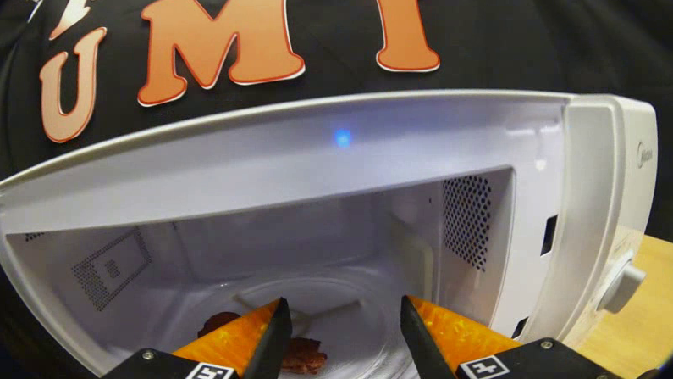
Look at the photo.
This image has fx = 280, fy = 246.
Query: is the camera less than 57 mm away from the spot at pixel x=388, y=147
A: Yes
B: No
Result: B
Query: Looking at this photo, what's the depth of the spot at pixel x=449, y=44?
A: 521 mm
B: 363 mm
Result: A
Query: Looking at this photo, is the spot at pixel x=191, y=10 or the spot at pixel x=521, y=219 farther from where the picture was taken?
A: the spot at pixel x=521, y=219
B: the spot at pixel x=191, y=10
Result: B
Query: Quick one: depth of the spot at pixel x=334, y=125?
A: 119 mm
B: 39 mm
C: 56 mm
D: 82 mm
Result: D
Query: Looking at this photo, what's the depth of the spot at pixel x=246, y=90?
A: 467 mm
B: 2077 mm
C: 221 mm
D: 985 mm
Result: A
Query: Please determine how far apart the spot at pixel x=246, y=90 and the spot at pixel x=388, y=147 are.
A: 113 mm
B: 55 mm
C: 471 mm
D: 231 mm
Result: C
